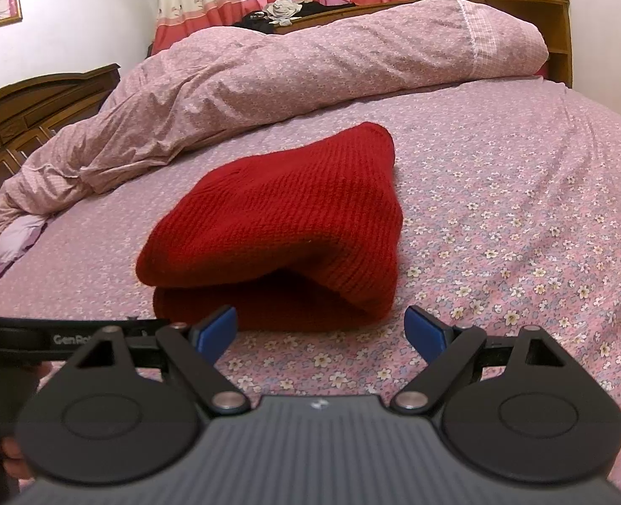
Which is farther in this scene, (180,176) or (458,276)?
(180,176)

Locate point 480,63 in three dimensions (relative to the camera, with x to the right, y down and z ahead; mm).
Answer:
(409, -452, 577)

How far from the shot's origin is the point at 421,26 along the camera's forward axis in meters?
0.60

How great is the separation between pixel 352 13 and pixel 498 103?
185.8 centimetres

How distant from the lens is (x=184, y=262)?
20.8 cm

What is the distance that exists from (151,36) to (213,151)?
2434mm

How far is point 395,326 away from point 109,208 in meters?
0.73

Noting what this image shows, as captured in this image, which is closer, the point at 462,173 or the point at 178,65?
the point at 462,173

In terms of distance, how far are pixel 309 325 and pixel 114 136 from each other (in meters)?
0.77

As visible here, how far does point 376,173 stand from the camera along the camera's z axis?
0.24 m

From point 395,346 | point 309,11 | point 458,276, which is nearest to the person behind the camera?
point 395,346

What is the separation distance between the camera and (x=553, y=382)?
0.170 ft

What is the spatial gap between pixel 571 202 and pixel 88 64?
2465 millimetres

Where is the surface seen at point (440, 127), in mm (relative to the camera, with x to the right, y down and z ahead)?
(217, -208, 467)

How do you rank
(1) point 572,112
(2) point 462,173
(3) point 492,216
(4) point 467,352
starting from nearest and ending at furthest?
(4) point 467,352
(3) point 492,216
(2) point 462,173
(1) point 572,112

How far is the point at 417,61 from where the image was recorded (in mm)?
585

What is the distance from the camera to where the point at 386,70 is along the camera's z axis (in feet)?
1.97

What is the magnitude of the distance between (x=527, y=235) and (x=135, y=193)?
0.76 metres

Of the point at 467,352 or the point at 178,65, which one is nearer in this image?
the point at 467,352

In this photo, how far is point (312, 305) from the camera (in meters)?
0.23

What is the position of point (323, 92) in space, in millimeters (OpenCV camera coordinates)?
(28, -352, 630)

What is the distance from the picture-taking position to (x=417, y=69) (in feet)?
1.95

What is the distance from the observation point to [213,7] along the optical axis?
198.2cm
